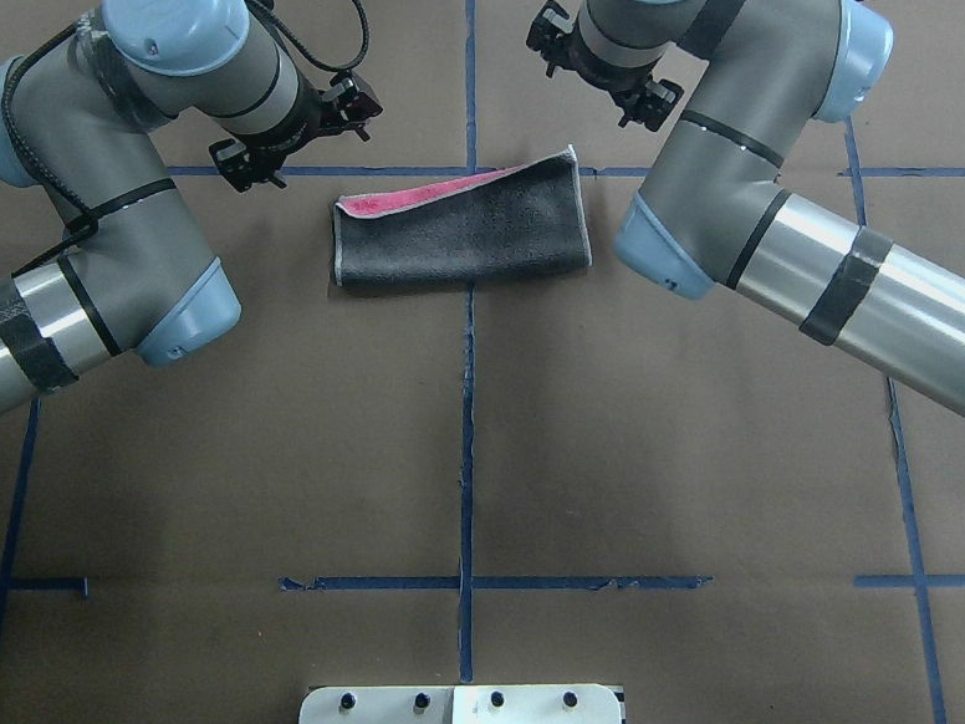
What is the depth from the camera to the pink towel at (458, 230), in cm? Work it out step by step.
Actual size ≈ 10.8 cm
Edge pixels: (452, 177), (465, 282)
Size in the image = √((465 − 452)² + (282 − 177)²) = 106 px
Focal length ≈ 870 px
Distance from the camera = focal length × actual size ÷ size in the image = 870 × 10.8 ÷ 106 = 88.6 cm
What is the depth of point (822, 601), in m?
0.756
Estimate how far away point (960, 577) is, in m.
0.763
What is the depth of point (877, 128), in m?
0.921
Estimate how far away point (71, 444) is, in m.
0.795
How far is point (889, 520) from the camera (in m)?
0.776
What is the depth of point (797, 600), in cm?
75.3
